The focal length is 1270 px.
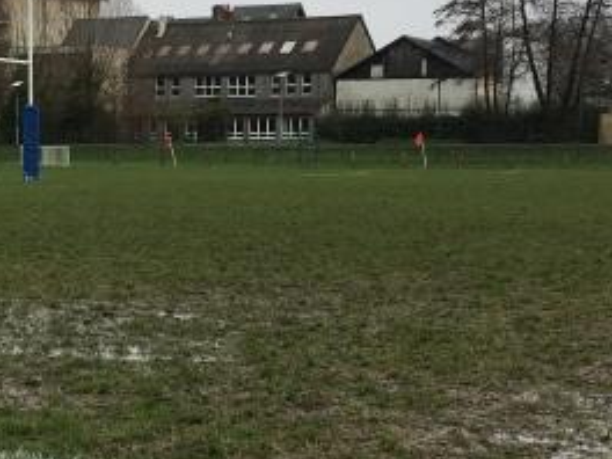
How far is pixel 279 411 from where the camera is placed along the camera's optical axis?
21.9 ft

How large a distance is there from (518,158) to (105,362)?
148 ft

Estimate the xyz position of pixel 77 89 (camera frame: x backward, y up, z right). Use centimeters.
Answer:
(-6355, 712, -1158)

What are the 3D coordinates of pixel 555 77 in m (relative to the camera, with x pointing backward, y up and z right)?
(-62.40, 7.27, 11.63)

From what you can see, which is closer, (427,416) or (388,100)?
(427,416)

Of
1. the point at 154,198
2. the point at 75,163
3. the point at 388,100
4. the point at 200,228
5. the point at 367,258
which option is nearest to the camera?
the point at 367,258

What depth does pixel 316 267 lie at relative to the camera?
13.7 metres

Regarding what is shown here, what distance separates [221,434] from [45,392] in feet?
4.58

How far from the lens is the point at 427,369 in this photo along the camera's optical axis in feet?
26.3

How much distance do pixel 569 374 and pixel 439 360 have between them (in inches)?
31.1

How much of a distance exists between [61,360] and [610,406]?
3.26 m

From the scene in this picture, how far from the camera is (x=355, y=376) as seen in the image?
25.3ft

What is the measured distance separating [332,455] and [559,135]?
5715 cm

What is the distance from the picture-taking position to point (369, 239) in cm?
1706

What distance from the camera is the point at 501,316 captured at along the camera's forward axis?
1032 centimetres

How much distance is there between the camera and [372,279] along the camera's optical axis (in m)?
12.7

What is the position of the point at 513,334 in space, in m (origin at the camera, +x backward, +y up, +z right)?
(-9.42, -0.73, 1.44)

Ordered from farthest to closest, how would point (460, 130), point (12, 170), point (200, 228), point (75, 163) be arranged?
point (460, 130) > point (75, 163) > point (12, 170) > point (200, 228)

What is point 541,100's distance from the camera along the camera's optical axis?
203ft

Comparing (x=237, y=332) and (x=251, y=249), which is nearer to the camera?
(x=237, y=332)

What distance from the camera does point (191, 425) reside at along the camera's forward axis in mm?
6304

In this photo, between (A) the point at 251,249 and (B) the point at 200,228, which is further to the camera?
(B) the point at 200,228

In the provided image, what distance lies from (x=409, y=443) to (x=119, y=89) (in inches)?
2650
